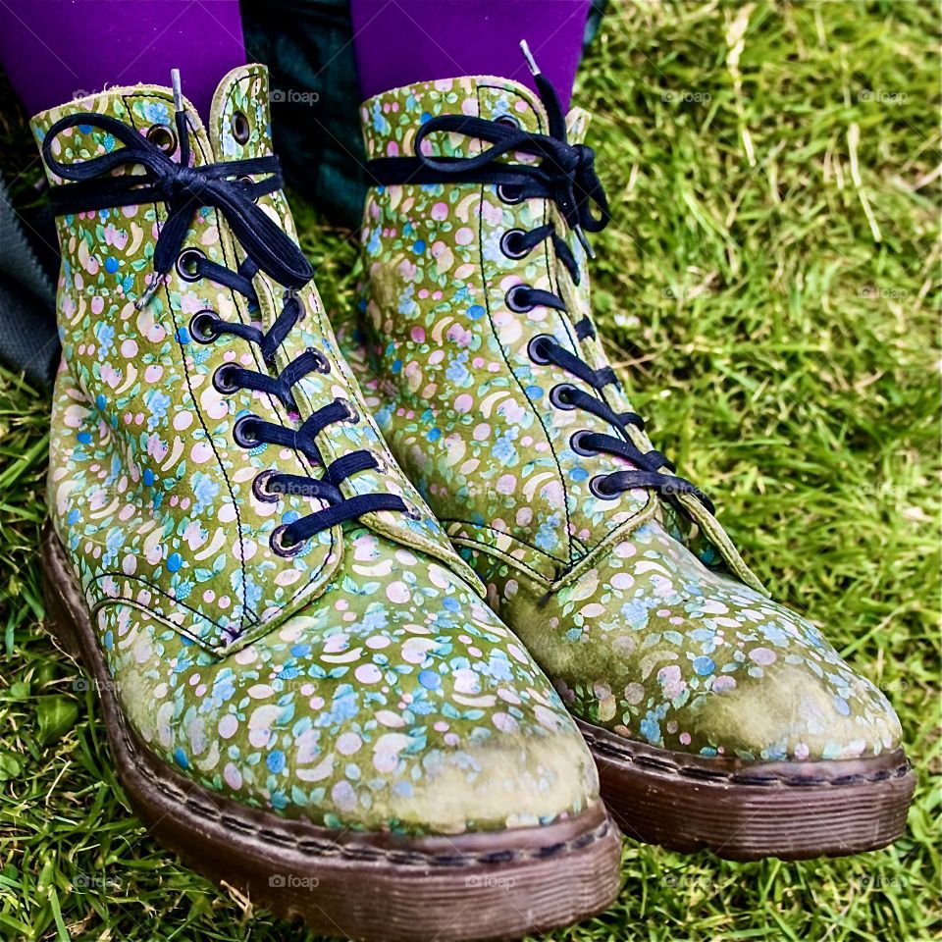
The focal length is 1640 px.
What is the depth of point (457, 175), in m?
0.51
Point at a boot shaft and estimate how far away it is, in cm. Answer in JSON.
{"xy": [175, 388], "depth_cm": 47.2}
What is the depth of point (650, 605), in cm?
47.2
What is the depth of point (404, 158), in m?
0.52
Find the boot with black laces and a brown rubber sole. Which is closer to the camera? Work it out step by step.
Boot with black laces: pixel (592, 496), depth ≈ 49.0 cm
Brown rubber sole: pixel (751, 800), depth ≈ 44.3 cm
Compare the depths: 44.3 < 49.0
Answer: brown rubber sole
